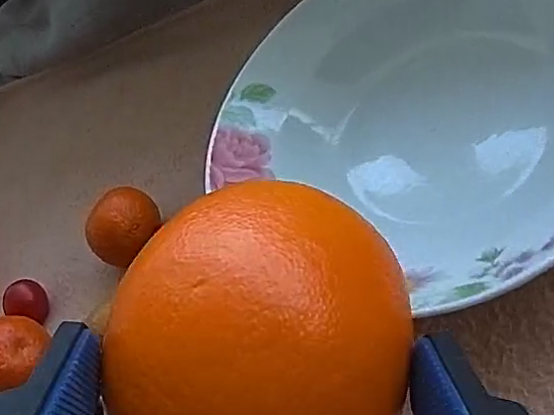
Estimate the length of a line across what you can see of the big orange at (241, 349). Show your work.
Real span ≈ 5.8 cm
Edges: (101, 365), (411, 331)
Span in pixels = sqrt((411 - 101)^2 + (365 - 331)^2) = 312 px
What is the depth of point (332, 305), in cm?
10.3
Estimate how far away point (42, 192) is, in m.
0.378
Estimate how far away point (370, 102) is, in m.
0.252
